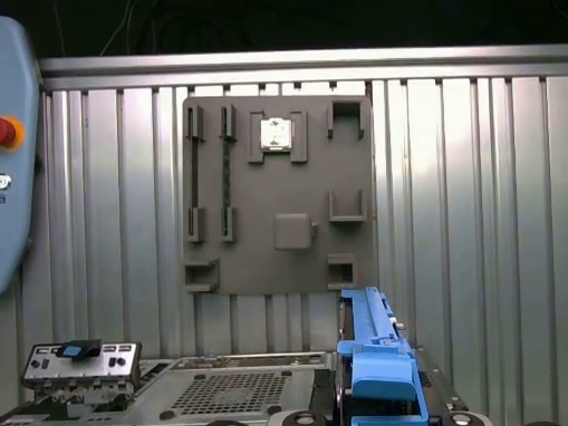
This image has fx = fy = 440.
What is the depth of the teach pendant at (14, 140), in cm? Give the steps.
True span ≈ 26.6 cm
Endpoints: (14, 20), (14, 273)
Apparent span = 273 - 20 = 253 px
Depth = focal length × true span / apparent span = 440 × 26.6 / 253 = 46.3 cm
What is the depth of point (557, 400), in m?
0.498
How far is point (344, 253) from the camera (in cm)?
48.5
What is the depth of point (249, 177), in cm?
48.3
